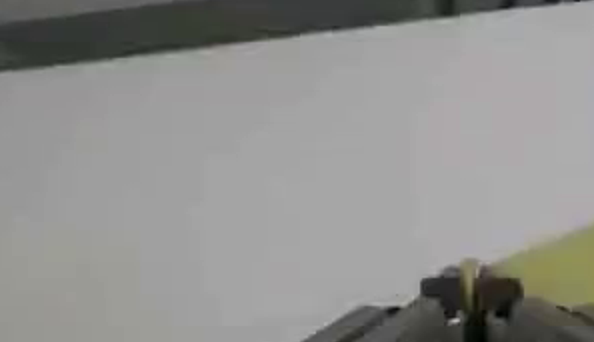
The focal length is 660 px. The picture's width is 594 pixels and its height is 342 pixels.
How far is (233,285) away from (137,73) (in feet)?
0.71

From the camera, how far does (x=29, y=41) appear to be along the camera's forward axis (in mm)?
1231

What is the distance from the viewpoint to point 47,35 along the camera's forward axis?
1230 millimetres

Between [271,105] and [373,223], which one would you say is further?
[271,105]

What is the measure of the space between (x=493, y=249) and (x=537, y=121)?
105 mm

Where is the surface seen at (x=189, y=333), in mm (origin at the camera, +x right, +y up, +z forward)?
(-35, -56, 244)

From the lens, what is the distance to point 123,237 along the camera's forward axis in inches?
11.65

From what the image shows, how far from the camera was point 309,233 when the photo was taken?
28.0 cm

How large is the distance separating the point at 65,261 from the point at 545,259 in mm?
191

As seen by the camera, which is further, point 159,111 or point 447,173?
point 159,111

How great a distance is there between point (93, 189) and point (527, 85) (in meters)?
0.23

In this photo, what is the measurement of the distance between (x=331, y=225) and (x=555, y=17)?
264mm

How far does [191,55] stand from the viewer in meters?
0.45

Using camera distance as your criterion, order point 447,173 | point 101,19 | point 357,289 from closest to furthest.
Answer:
1. point 357,289
2. point 447,173
3. point 101,19

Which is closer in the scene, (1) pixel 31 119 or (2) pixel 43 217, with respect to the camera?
(2) pixel 43 217

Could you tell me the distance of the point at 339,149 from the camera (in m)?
0.33

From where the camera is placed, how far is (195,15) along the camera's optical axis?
1.24m

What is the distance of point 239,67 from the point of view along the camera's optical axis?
16.75 inches

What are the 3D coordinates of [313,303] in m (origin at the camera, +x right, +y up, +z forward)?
(0.007, -0.048, 0.247)

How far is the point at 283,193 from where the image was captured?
1.008ft

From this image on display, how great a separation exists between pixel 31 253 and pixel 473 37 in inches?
11.17

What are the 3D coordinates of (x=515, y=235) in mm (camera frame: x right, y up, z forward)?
(88, -26, 259)

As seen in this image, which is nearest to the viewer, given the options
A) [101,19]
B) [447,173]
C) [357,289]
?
[357,289]
